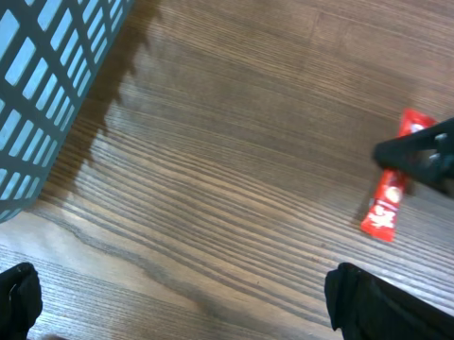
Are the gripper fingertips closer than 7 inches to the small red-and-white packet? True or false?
False
